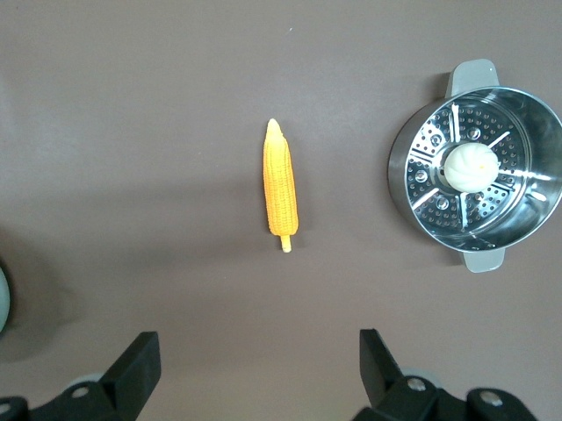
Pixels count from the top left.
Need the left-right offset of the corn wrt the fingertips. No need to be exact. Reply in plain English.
6 mm right.
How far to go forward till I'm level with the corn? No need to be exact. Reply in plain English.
365 mm more.
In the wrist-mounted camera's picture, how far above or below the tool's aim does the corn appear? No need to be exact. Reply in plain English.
Nudge it 83 mm up.
